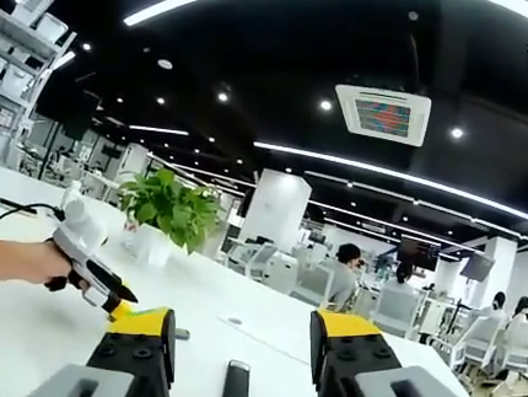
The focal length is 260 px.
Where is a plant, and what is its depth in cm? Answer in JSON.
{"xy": [183, 212], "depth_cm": 78.1}
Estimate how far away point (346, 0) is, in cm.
159.7
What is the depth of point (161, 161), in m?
5.082
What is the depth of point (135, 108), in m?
5.056
